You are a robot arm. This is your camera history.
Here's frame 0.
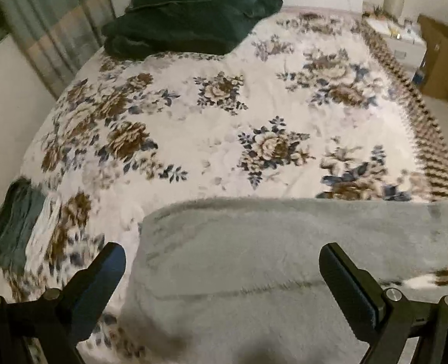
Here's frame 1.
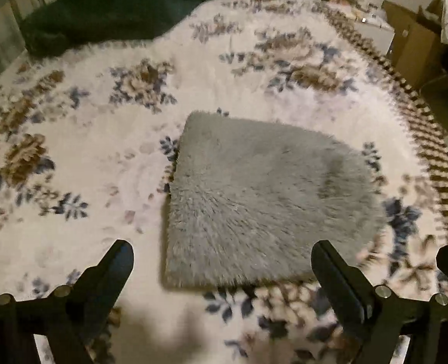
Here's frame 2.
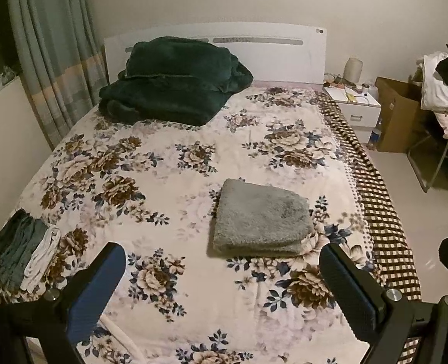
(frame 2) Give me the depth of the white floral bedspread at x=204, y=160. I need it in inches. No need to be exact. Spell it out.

thirty-nine inches

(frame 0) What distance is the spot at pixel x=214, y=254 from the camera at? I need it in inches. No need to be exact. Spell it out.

twenty-one inches

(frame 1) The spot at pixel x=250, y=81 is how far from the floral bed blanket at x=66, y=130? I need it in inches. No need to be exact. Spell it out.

eighteen inches

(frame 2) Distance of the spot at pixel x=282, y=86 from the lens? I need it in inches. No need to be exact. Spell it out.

sixty-one inches

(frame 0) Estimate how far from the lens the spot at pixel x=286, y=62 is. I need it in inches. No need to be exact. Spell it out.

thirty-two inches

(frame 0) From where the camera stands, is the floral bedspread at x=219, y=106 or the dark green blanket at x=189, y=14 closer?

the floral bedspread

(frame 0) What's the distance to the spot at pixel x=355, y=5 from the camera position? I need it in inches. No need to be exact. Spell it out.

forty-one inches

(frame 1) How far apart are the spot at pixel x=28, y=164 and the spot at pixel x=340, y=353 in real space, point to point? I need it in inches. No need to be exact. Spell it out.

twenty-eight inches

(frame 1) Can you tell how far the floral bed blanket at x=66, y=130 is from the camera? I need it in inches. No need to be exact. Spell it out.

eighteen inches

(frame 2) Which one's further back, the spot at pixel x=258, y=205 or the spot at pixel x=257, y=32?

the spot at pixel x=257, y=32

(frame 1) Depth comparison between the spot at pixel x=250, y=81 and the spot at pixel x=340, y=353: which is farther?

the spot at pixel x=250, y=81

